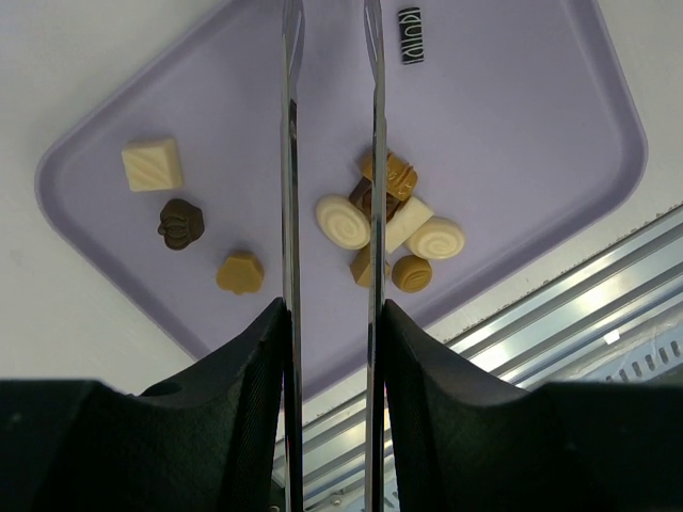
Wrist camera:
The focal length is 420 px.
**Question:** If this image is rotated 90 degrees clockwise, would the cream cube seen at (x=151, y=162) end up above or below the gripper?
**Answer:** above

**Question:** Sliding the lilac tray seen at (x=515, y=125) straight sideways out of the frame, which way is the longer trip, left or right?
**Answer:** left

**Question:** If this picture were projected onto a screen, which side would the cream cube seen at (x=151, y=162) be on for the audience in front: left or right?
**Answer:** left

